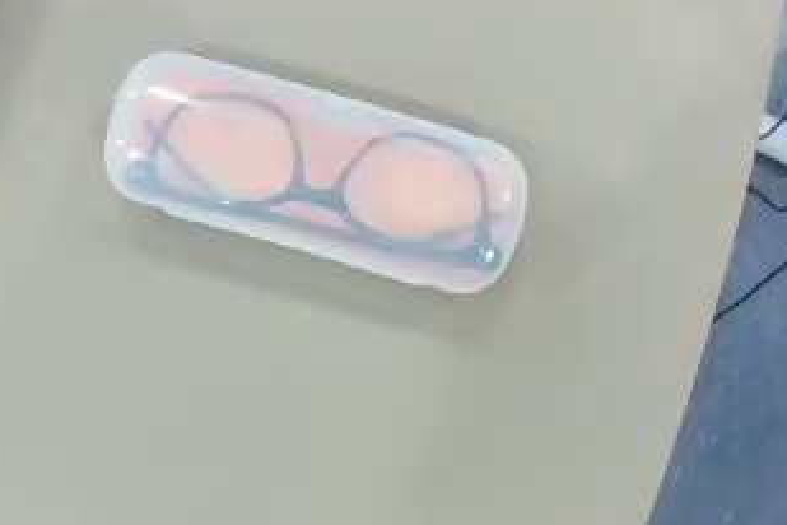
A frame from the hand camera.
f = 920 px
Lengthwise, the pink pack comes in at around 16.8 centimetres.
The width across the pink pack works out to 6.3 centimetres.
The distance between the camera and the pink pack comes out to 35.0 centimetres.
